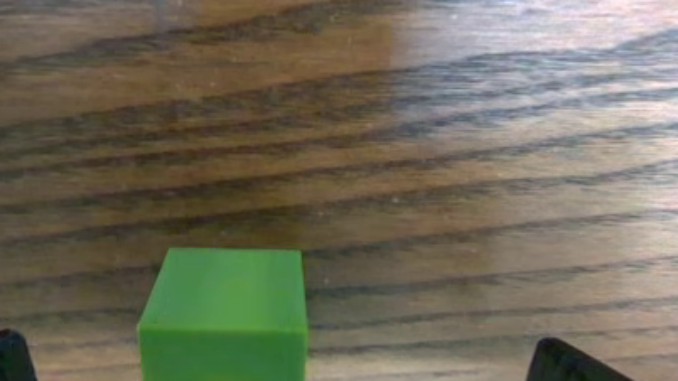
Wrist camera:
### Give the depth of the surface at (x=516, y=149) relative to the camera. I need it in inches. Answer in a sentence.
The surface at (x=516, y=149) has a depth from the camera of 4.2 in.

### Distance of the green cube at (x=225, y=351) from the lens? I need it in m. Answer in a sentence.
The estimated depth of the green cube at (x=225, y=351) from the camera is 0.082 m.

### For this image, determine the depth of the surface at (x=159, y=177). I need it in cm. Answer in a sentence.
Looking through the camera, the surface at (x=159, y=177) is about 10.0 cm away.

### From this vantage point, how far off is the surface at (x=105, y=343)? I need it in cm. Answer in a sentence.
The surface at (x=105, y=343) sits 11.1 cm from the camera.

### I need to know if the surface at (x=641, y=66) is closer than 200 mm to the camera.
yep

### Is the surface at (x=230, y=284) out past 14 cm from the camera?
nope

